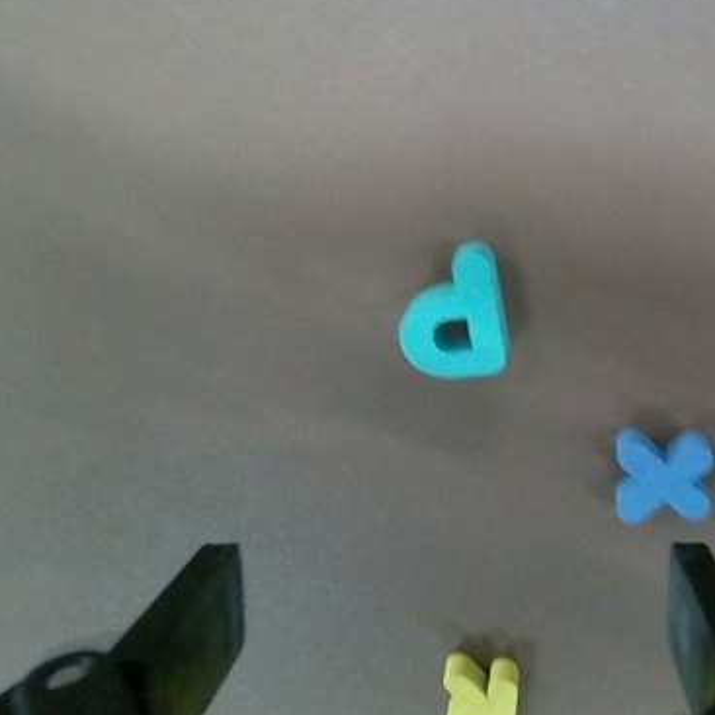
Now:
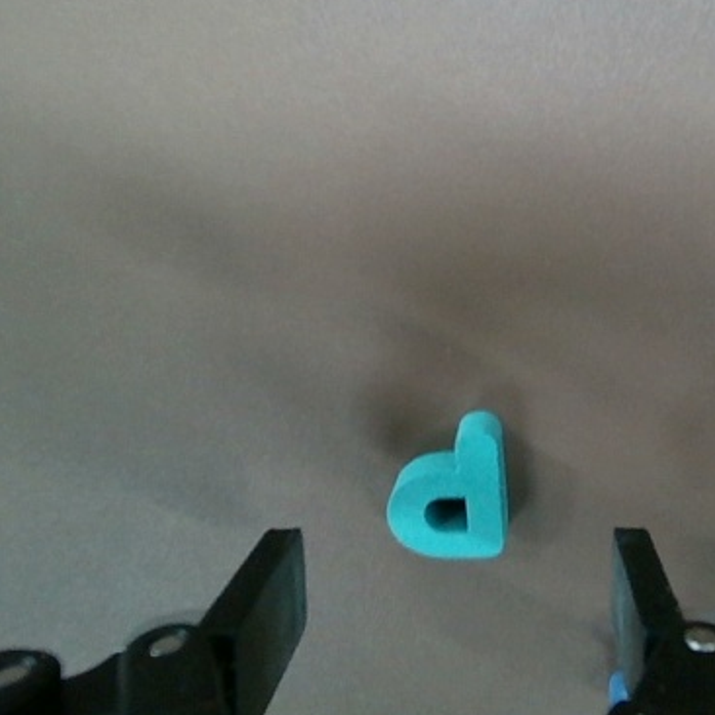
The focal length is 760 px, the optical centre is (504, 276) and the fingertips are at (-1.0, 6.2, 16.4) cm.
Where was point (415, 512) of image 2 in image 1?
[424, 336]
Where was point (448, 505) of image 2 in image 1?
[453, 328]
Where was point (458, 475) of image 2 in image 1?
[459, 300]
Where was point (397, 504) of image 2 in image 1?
[408, 330]
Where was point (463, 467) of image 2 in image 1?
[463, 293]
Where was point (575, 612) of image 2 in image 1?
[578, 424]
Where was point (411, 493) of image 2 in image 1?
[419, 319]
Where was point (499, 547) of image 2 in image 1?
[502, 364]
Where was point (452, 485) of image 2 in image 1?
[454, 309]
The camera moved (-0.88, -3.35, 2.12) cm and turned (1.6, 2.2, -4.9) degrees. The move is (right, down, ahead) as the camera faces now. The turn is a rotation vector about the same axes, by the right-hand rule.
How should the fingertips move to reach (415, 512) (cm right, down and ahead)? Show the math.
In image 1: (424, 336)
Lens distortion: small
Corrected for the turn = (424, 336) rotated by (-1.6, -2.2, 4.9) degrees = (388, 349)
Disparity in y = 349 - 512 = -163 px
Pixels from centre = 349 - 276 = 73 px
Depth = (focal length × move down - pixels from centre × move ahead) / disparity = (760 × (-3.35) - 73 × 2.12) / (-163) = (-2546 - 154.76) / (-163) = -2700.76 / (-163) = 16.6 cm
Right of the camera = (x - centre x) × depth / focal length = (415 - 504) × 16.6 / 760 = -1.9 cm
Down from the camera = (y - centre y) × depth / focal length = (512 - 276) × 16.6 / 760 = 5.2 cm
Offset = (right, down, depth) - fingertips = (-1.9, 5.2, 16.6) - (-1.0, 6.2, 16.4) = (-0.9, -1.0, 0.2) cm
Between the fingers? maybe
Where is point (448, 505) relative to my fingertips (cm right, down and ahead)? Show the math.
In image 1: (453, 328)
Lens distortion: small
Corrected for the turn = (453, 328) rotated by (-1.6, -2.2, 4.9) degrees = (418, 344)
Disparity in y = 344 - 505 = -161 px
Pixels from centre = 344 - 276 = 68 px
Depth = (focal length × move down - pixels from centre × move ahead) / disparity = (760 × (-3.35) - 68 × 2.12) / (-161) = (-2546 - 144.16) / (-161) = -2690.16 / (-161) = 16.7 cm
Right of the camera = (x - centre x) × depth / focal length = (448 - 504) × 16.7 / 760 = -1.2 cm
Down from the camera = (y - centre y) × depth / focal length = (505 - 276) × 16.7 / 760 = 5.0 cm
Offset = (right, down, depth) - fingertips = (-1.2, 5.0, 16.7) - (-1.0, 6.2, 16.4) = (-0.2, -1.2, 0.3) cm
Between the fingers? maybe
